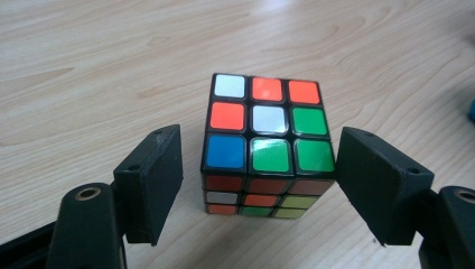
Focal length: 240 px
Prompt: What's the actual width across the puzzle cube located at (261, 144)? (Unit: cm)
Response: ~5 cm.

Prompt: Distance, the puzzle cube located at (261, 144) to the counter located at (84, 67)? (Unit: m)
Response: ~0.17 m.

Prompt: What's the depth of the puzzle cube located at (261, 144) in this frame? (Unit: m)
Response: ~0.10 m.

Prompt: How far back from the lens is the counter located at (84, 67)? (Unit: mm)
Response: ~196 mm.

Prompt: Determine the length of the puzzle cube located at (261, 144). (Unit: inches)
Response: ~3 in.

